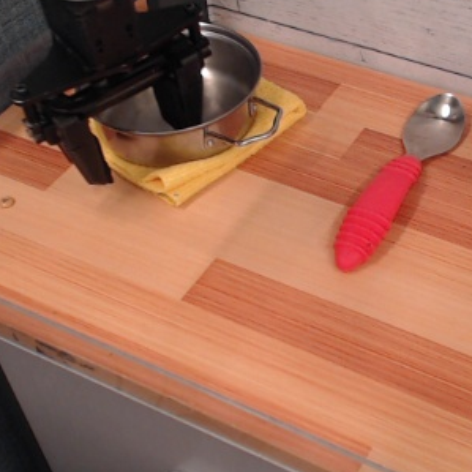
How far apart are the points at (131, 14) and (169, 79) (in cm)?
5.4
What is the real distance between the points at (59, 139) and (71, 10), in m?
0.069
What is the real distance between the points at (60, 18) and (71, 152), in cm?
6.4
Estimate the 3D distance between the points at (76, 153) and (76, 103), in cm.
2.4
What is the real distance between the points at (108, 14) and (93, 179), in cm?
9.1
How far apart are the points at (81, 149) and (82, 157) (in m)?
0.005
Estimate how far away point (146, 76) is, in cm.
47.8
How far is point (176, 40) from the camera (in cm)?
48.0
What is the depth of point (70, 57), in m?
0.456
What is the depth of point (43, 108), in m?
0.455
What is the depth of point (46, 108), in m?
0.450
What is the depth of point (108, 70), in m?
0.451
